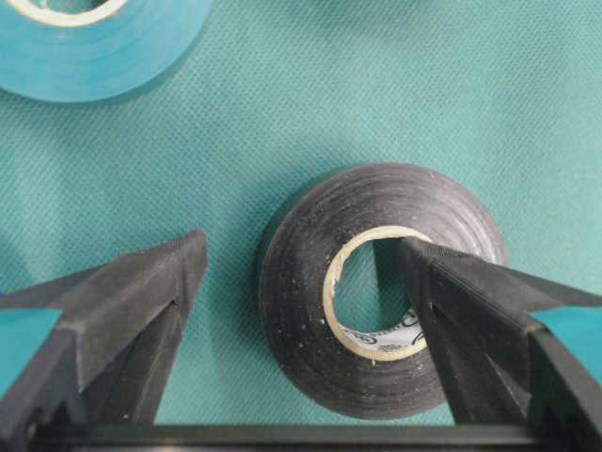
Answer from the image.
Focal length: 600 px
Where along the depth axis is the spot at 390,188, counting from the camera? Reply in plain English.
Looks like 15 cm.
Camera distance of the spot at 413,194? Reply in plain English.
15 cm.
How far is the spot at 390,188 to the spot at 473,174? Reply in plain English.
Close to 4 cm.
Need the farther of the spot at 473,174 and the spot at 538,302 from the camera. Reply in plain English.
The spot at 473,174 is farther.
Range to the spot at 138,14? Reply in plain English.
That's 14 cm.
